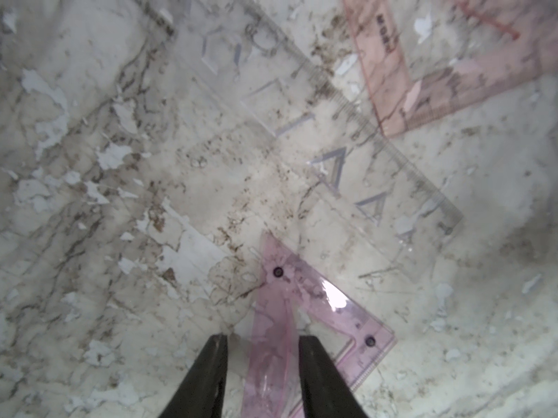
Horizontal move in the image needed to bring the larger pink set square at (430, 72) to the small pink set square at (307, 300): left.
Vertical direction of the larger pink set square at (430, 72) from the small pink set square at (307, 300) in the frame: up
